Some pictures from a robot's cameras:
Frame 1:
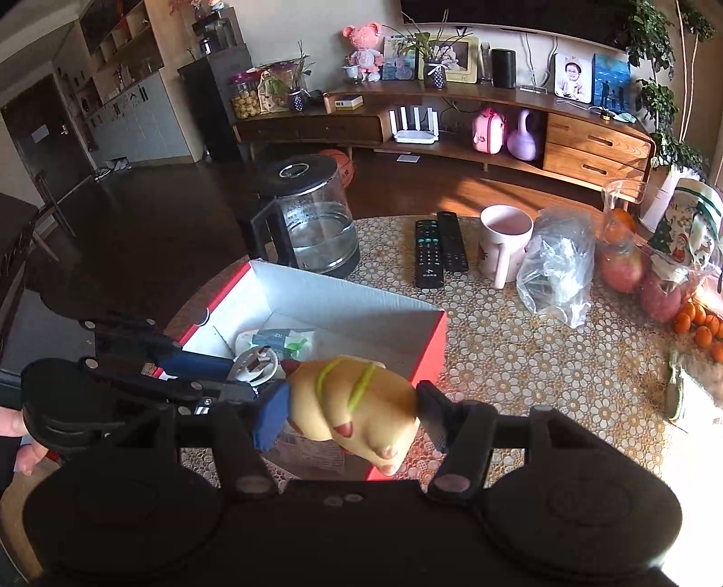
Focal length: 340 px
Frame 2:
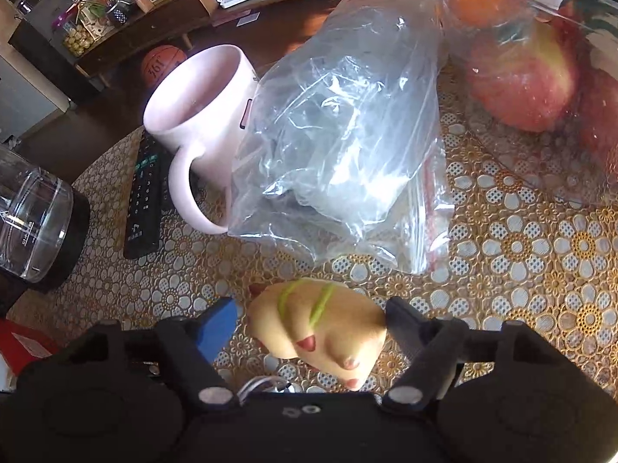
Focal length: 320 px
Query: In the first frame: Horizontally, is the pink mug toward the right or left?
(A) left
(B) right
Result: B
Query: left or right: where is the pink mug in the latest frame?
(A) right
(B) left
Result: B
